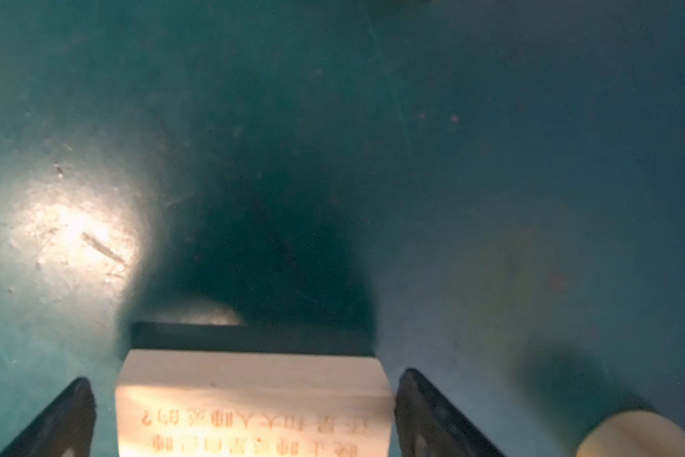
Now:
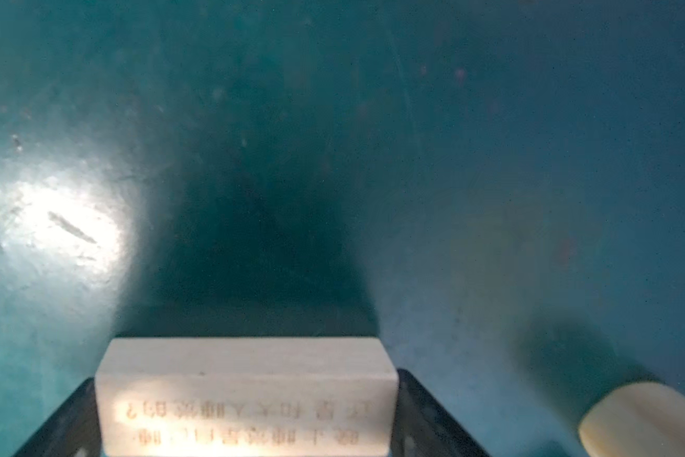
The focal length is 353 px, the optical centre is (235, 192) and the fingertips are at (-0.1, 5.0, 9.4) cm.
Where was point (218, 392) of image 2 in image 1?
[227, 403]
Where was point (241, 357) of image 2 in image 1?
[252, 371]
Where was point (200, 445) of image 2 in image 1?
[209, 453]
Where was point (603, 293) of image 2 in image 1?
[594, 323]
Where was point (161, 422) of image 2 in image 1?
[173, 430]
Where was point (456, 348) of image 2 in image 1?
[455, 371]
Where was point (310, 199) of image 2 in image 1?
[318, 228]
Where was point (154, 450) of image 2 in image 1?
out of view
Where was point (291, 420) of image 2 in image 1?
[294, 432]
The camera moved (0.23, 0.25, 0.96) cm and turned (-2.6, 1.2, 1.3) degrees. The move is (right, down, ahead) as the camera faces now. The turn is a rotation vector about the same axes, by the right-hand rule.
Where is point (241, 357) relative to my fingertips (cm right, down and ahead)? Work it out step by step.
Match in image 1: (252, 371)
Lens distortion: small
Corrected for the turn = (252, 371) rotated by (2.6, -1.2, -1.3) degrees = (248, 351)
Disparity in x = 248 - 241 = 7 px, too small to triangulate
Depth by eye ~ 8.6 cm
Right of the camera ~ 0.1 cm
Down from the camera ~ 3.8 cm
From the fingertips = (right, down, depth) - fingertips = (0.1, 3.8, 8.6) - (-0.1, 5.0, 9.4) = (0.2, -1.2, -0.8) cm
Between the fingers? maybe
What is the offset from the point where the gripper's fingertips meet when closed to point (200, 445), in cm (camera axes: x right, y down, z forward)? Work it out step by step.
Match in image 1: (209, 453)
Lens distortion: small, but non-square pixels can throw off triangulation
Depth by eye ~ 8.2 cm
Right of the camera ~ -0.8 cm
Down from the camera ~ 5.5 cm
From the fingertips = (right, down, depth) - fingertips = (-0.8, 5.5, 8.2) - (-0.1, 5.0, 9.4) = (-0.7, 0.5, -1.2) cm
Between the fingers? yes
